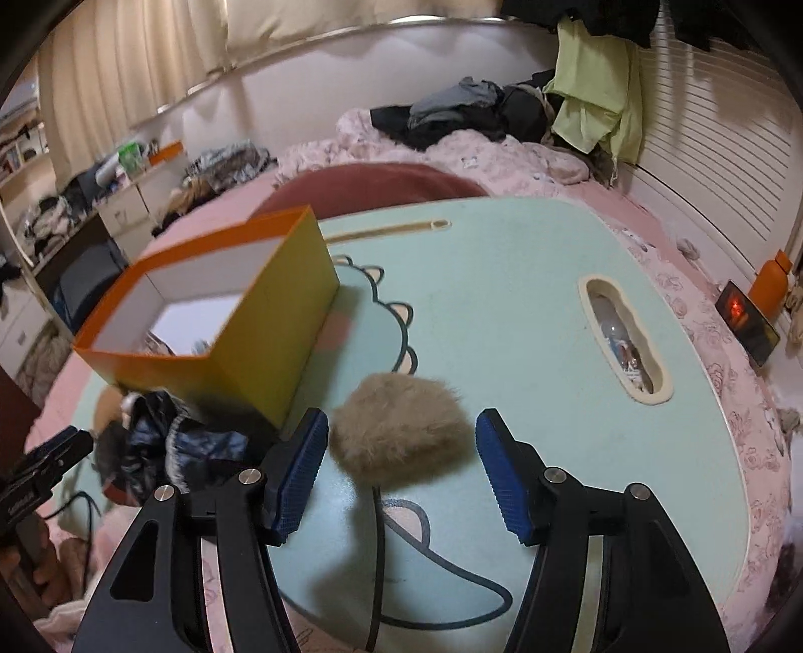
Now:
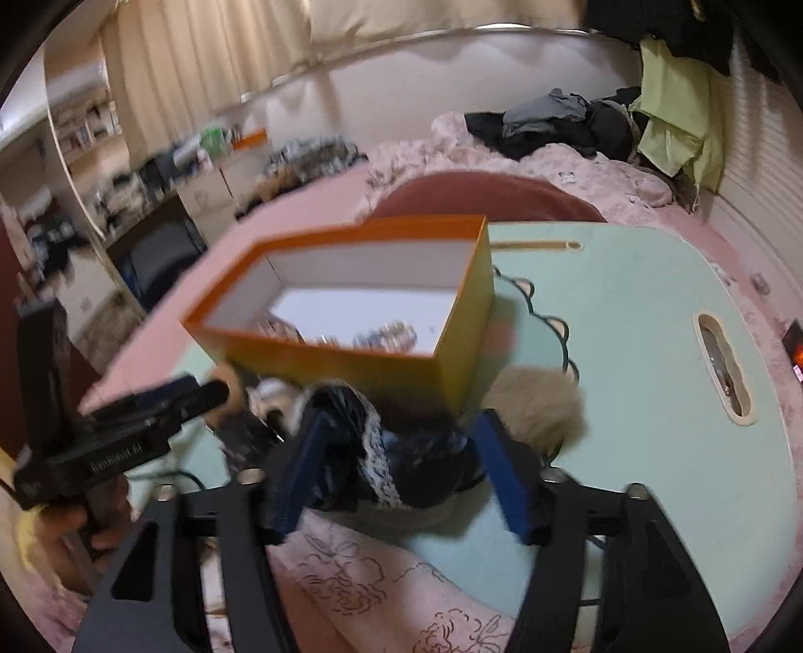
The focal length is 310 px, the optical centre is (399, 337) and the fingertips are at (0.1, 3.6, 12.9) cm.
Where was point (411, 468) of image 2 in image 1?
[197, 468]
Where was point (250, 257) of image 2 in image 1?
[131, 277]
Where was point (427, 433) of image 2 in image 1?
[213, 434]
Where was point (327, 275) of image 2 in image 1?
[199, 287]
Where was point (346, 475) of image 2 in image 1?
[154, 473]
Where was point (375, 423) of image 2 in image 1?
[175, 425]
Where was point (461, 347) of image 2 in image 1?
[272, 344]
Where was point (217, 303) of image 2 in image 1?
[103, 327]
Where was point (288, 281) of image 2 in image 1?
[168, 297]
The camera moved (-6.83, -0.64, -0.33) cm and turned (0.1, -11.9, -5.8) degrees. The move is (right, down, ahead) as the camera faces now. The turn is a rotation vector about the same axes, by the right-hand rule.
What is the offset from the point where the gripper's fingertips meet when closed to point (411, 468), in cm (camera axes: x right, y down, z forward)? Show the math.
Same point in image 1: (197, 468)
Lens distortion: too large to triangulate
Estimated depth ≈ 11.3 cm
Right of the camera ≈ 0.5 cm
Down from the camera ≈ 5.1 cm
Offset = (right, down, depth) - fingertips = (0.5, 5.1, 11.3) - (0.1, 3.6, 12.9) = (0.4, 1.5, -1.6) cm
Is that point where the fingertips would close? yes
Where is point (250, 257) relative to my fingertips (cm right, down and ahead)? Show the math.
Same point in image 1: (131, 277)
Lens distortion: too large to triangulate
Estimated depth ≈ 29.2 cm
Right of the camera ≈ -15.7 cm
Down from the camera ≈ -8.4 cm
Offset = (right, down, depth) - fingertips = (-15.7, -8.4, 29.2) - (0.1, 3.6, 12.9) = (-15.8, -12.0, 16.3) cm
Is that point where the fingertips would close? no
